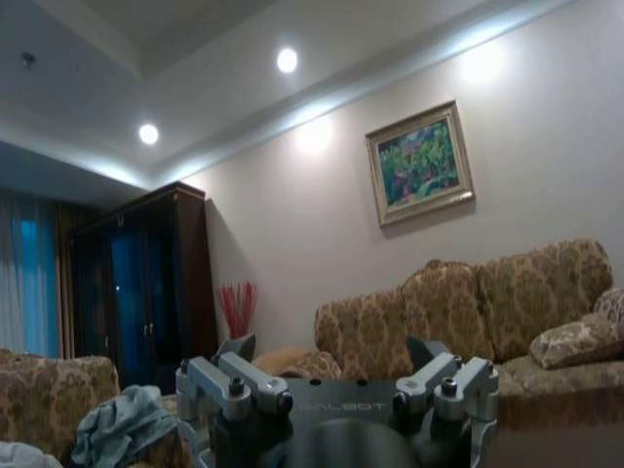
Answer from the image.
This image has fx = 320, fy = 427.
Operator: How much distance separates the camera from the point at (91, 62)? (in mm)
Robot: 2329 millimeters
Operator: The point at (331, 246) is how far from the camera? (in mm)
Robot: 3002 millimeters
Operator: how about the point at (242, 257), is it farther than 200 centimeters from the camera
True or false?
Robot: true
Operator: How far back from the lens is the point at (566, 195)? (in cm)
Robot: 242.0 centimeters
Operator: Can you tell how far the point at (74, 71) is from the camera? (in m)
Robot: 2.364 meters
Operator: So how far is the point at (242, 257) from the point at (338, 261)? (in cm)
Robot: 104.2 centimeters
